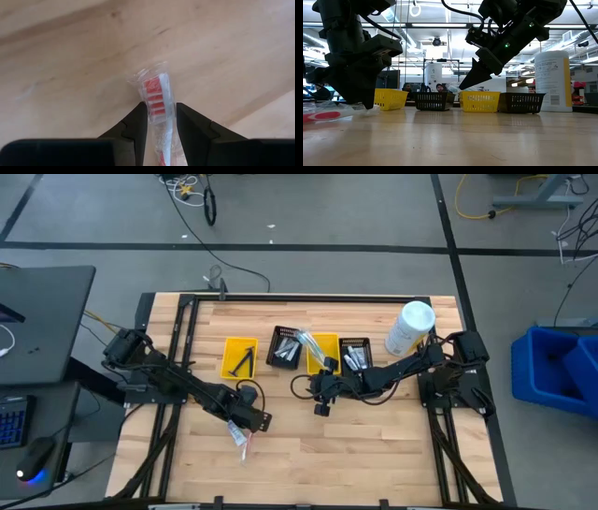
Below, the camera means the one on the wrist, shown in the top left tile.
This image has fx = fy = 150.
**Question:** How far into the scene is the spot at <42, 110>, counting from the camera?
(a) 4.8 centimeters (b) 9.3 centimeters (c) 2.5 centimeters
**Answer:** (b)

